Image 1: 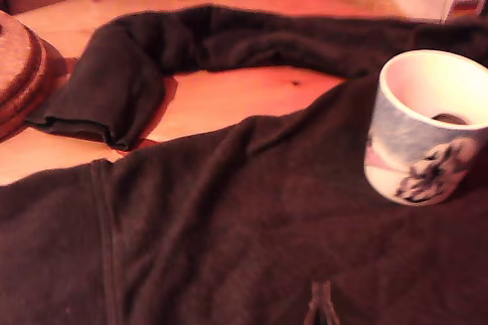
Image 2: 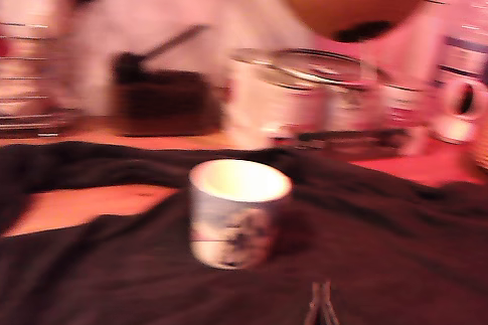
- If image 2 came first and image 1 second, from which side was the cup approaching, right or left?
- Left
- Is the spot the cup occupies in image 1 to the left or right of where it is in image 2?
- Right
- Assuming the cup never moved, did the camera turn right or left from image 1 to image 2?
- Right
